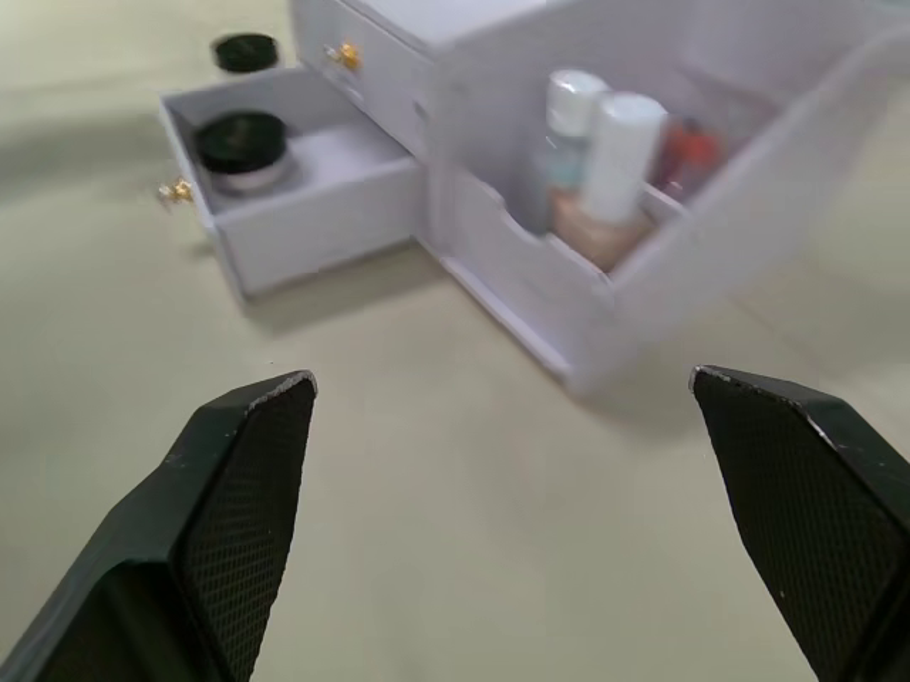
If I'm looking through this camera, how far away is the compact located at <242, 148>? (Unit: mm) 316 millimeters.
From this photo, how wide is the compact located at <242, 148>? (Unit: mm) 49 millimeters.
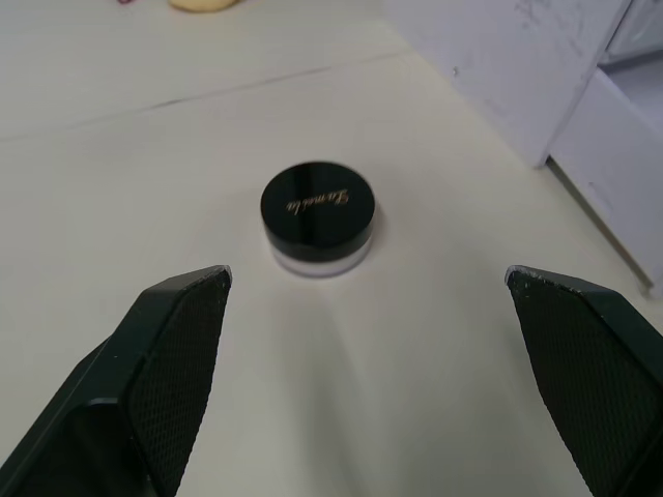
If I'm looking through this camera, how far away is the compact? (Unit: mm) 187 millimeters.
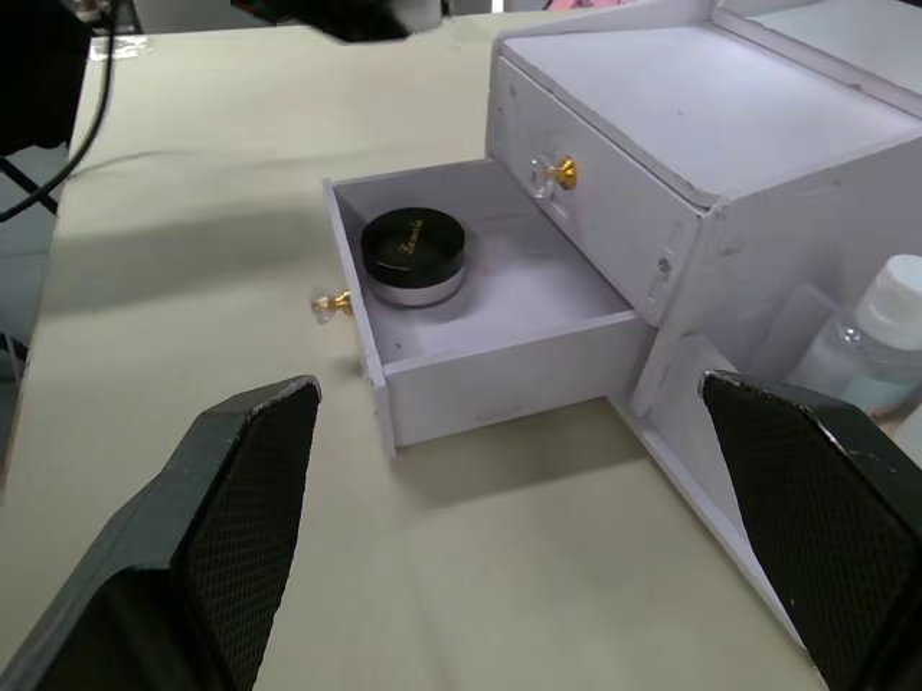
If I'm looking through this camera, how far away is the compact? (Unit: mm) 281 millimeters.
